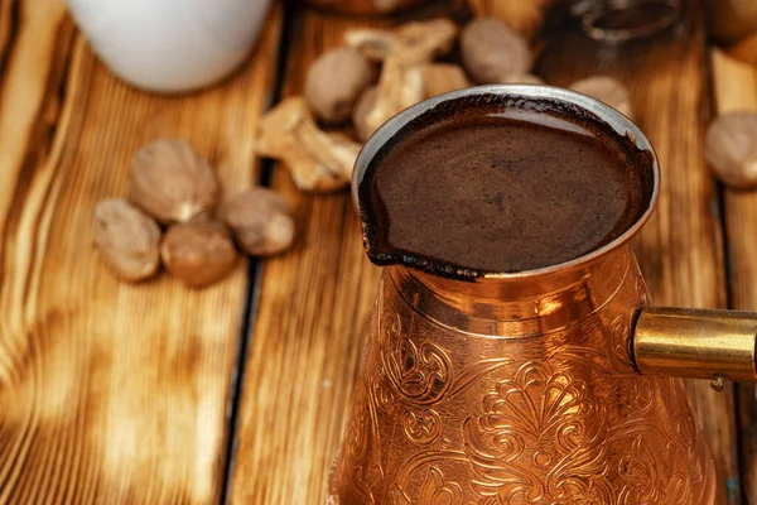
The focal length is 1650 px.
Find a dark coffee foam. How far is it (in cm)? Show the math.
Location: (502, 187)
Edge pixels: (363, 202), (649, 172)
Apparent size = √((649 − 363)² + (202 − 172)²) = 288 px
Real size ≈ 6.5 cm
Depth = focal length × real size / apparent size = 1650 × 6.5 / 288 = 37.2 cm
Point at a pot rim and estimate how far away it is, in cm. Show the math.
Location: (515, 92)
Edge pixels: (351, 188), (656, 160)
Apparent size = √((656 − 351)² + (188 − 160)²) = 306 px
Real size ≈ 7.0 cm
Depth = focal length × real size / apparent size = 1650 × 7.0 / 306 = 37.7 cm
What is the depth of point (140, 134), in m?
0.54
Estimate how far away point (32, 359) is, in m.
0.48
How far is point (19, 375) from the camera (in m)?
0.47
